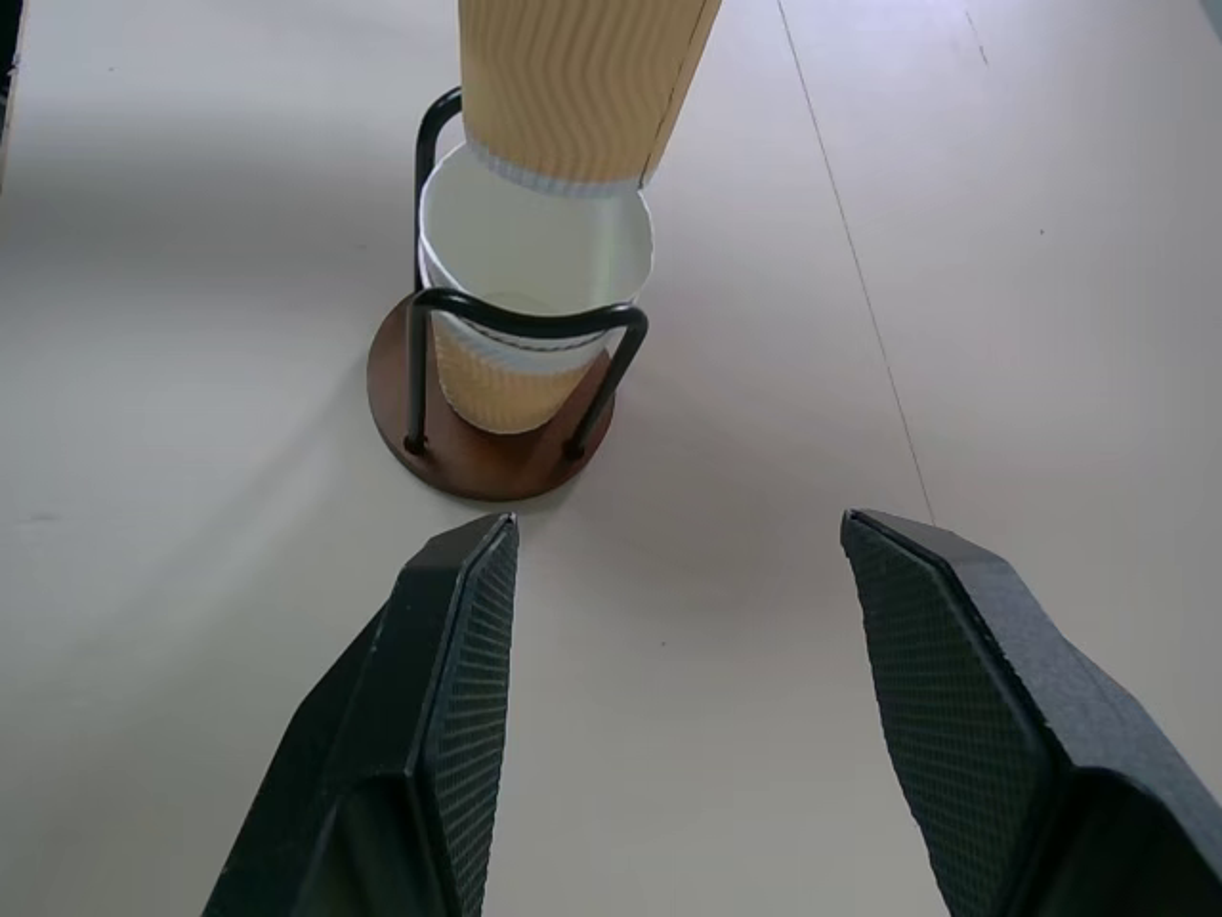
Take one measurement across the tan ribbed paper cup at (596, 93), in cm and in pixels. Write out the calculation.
Physical size ≈ 5.3 cm
Endpoints: (463, 93), (686, 93)
Size in the image = 686 - 463 = 223 px
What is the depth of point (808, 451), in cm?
35.4
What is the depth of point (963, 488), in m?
0.373
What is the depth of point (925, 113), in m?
0.467
